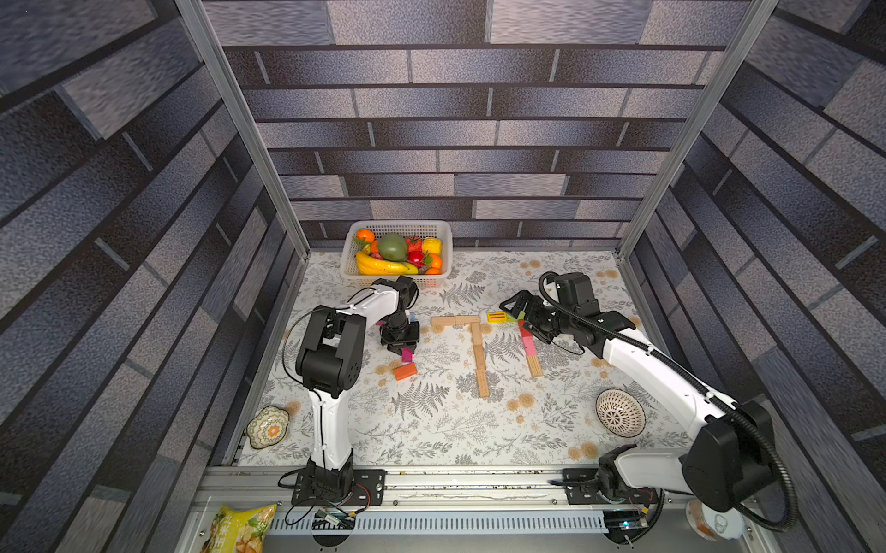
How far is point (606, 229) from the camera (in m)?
1.216
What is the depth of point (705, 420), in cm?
43.0
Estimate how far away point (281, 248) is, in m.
1.130
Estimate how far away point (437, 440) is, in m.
0.823
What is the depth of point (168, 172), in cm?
66.0
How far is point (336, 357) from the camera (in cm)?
54.6
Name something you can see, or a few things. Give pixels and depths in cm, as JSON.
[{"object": "pink block", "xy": [530, 349], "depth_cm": 97.4}, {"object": "wood block near blue", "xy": [476, 328], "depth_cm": 101.7}, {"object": "white plastic basket", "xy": [442, 229], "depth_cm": 117.1}, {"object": "white perforated bowl", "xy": [619, 411], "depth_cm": 84.9}, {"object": "yellow toy pepper", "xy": [434, 245], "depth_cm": 116.0}, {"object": "green snack bag", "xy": [232, 531], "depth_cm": 67.3}]
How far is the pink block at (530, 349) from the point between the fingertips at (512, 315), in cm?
19.6
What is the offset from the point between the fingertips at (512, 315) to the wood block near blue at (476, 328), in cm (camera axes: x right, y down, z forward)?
-7.4, 5.9, 18.4
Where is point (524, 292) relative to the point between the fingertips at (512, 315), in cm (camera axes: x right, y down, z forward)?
1.1, -6.2, -8.8
